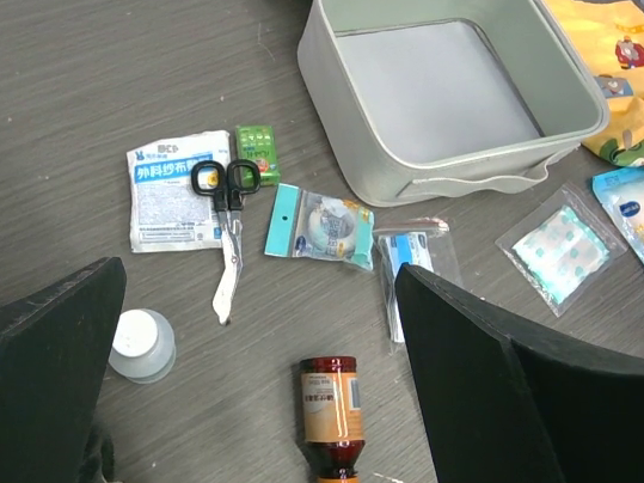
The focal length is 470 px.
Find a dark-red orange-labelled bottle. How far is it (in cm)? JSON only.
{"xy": [335, 441], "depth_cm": 33.0}
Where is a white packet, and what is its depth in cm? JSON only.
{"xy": [173, 219], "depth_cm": 40.5}
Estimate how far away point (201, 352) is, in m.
0.380
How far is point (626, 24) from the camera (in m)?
0.616
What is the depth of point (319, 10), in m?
0.437
